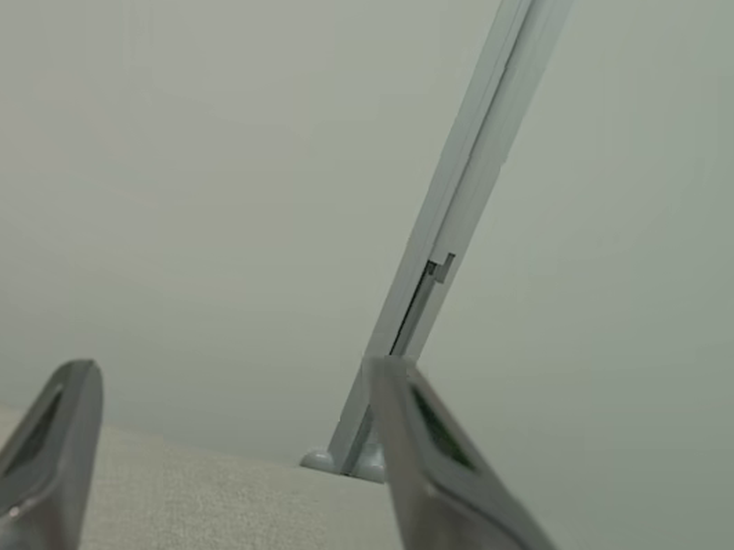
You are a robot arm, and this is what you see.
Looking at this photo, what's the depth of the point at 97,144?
24 inches
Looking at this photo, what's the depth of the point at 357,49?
26 inches
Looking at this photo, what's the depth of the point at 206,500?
15 inches
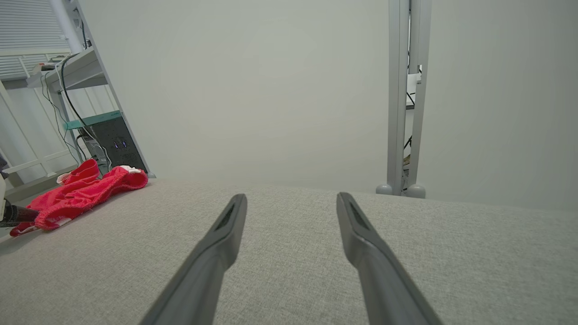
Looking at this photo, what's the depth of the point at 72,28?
37 inches
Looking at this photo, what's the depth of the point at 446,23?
15 inches
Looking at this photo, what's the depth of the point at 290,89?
21 inches
